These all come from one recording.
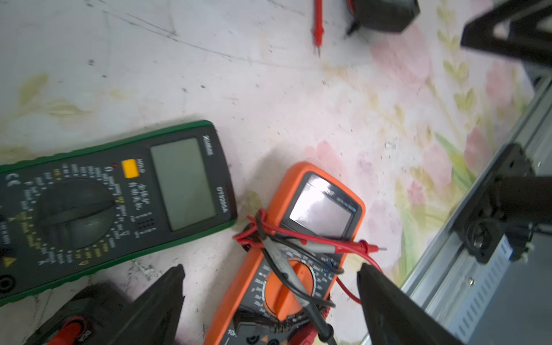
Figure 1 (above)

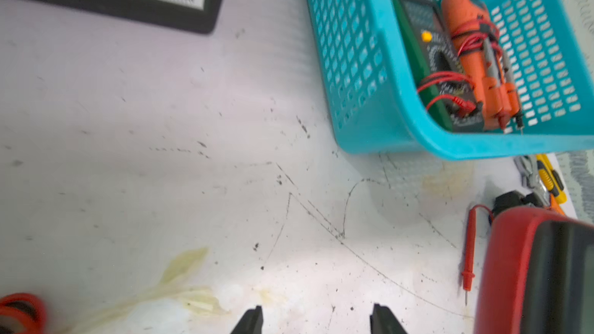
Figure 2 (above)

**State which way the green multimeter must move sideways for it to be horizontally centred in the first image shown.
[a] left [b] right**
[b] right

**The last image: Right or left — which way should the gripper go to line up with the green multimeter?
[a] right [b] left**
[a] right

